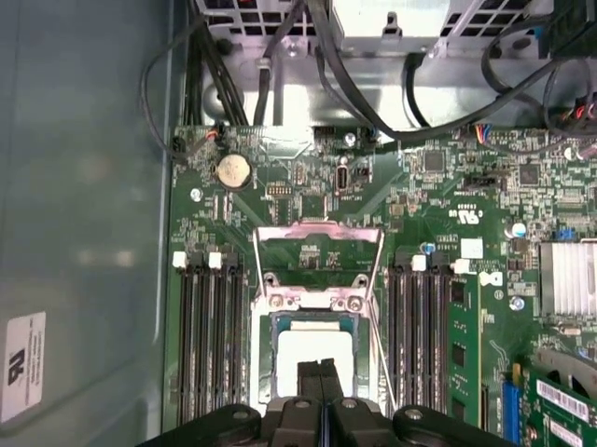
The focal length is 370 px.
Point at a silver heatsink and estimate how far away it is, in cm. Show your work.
Position in the image: (569, 272)
Opposite edges: (568, 243), (568, 315)
Size in the image = 315 - 243 = 72 px
Physical size: about 4.1 cm
Distance from the camera = focal length * physical size / size in the image = 370 * 4.1 / 72 = 21.1 cm
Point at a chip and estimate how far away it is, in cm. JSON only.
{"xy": [434, 157], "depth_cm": 22.7}
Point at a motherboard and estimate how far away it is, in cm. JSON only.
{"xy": [430, 264], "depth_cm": 20.8}
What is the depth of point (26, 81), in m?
0.113
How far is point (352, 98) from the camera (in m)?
0.182
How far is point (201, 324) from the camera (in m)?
0.219
